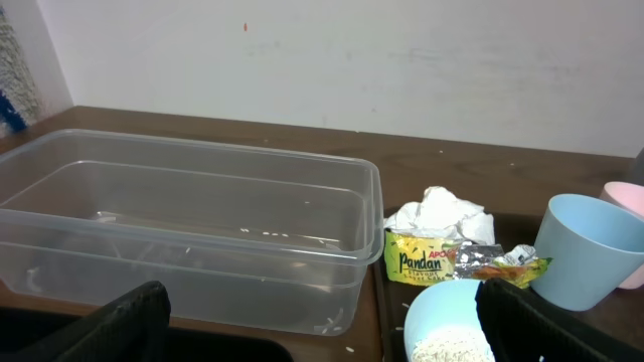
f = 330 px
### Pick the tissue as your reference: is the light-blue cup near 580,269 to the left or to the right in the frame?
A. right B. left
A.

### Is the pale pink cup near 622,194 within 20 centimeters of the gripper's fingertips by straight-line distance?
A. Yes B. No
B.

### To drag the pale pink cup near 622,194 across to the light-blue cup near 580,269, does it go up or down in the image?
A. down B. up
A.

